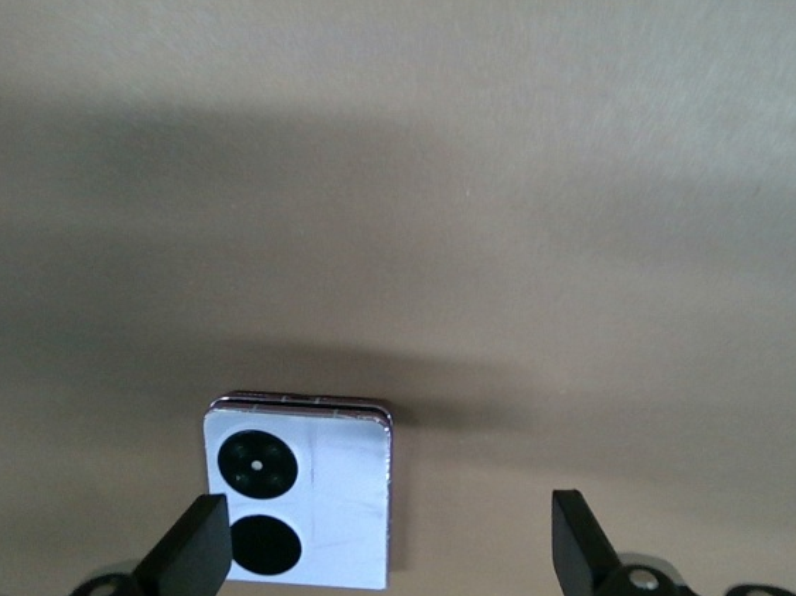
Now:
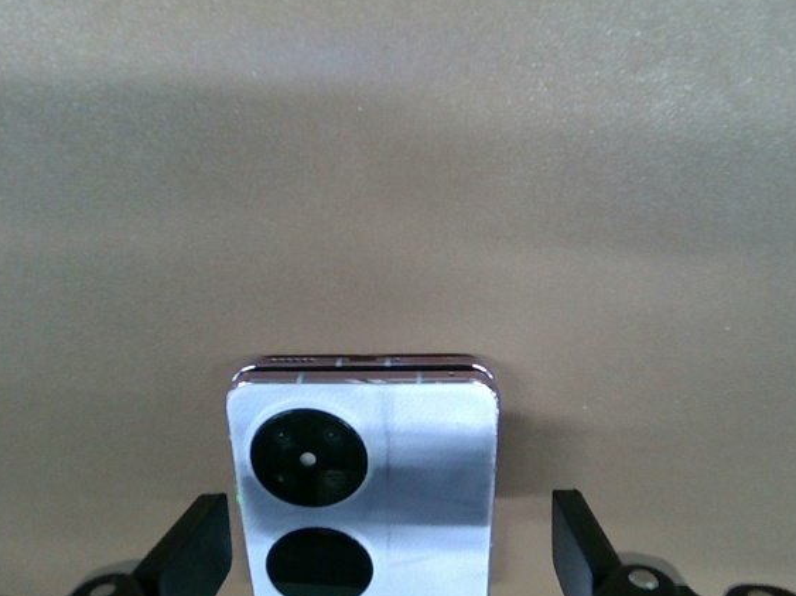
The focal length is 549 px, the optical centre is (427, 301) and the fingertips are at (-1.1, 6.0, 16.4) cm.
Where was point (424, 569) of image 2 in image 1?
[339, 552]
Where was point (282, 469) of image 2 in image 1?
[239, 471]
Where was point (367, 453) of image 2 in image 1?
[297, 464]
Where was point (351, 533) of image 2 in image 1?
[286, 520]
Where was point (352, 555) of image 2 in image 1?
[286, 537]
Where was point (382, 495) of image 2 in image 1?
[308, 494]
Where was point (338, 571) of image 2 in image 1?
[276, 547]
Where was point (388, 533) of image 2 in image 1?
[312, 522]
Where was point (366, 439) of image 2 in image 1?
[297, 455]
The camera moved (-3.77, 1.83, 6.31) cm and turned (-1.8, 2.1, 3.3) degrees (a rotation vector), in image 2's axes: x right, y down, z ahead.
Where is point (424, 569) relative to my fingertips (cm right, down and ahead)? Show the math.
Match in image 1: (339, 552)
Lens distortion: small
Corrected for the turn = (339, 552) rotated by (1.8, -2.1, -3.3) degrees = (334, 538)
Shift in x = 334 − 424 = -90 px
Pixels from centre = 334 − 427 = -93 px
Depth = (focal length × move right − pixels from centre × move ahead) / shift = (549 × (-3.77) − (-93) × 6.31) / (-90) = (-2069.73 − (-586.83)) / (-90) = -1482.9 / (-90) = 16.5 cm
Right of the camera = (x − centre x) × depth / focal length = (424 − 427) × 16.5 / 549 = -0.1 cm
Down from the camera = (y − centre y) × depth / focal length = (569 − 301) × 16.5 / 549 = 8.1 cm
Offset = (right, down, depth) − fingertips = (-0.1, 8.1, 16.5) − (-1.1, 6.0, 16.4) = (1.0, 2.1, 0.1) cm
Is that point where the fingertips would close? no
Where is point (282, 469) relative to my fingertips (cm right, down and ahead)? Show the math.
Match in image 1: (239, 471)
Lens distortion: small
Corrected for the turn = (239, 471) rotated by (1.8, -2.1, -3.3) degrees = (228, 465)
Shift in x = 228 − 282 = -54 px
Pixels from centre = 228 − 427 = -199 px
Depth = (focal length × move right − pixels from centre × move ahead) / shift = (549 × (-3.77) − (-199) × 6.31) / (-54) = (-2069.73 − (-1255.69)) / (-54) = -814.04 / (-54) = 15.1 cm
Right of the camera = (x − centre x) × depth / focal length = (282 − 427) × 15.1 / 549 = -4.0 cm
Down from the camera = (y − centre y) × depth / focal length = (469 − 301) × 15.1 / 549 = 4.6 cm
Offset = (right, down, depth) − fingertips = (-4.0, 4.6, 15.1) − (-1.1, 6.0, 16.4) = (-2.9, -1.4, -1.3) cm
Is that point where the fingertips would close? maybe
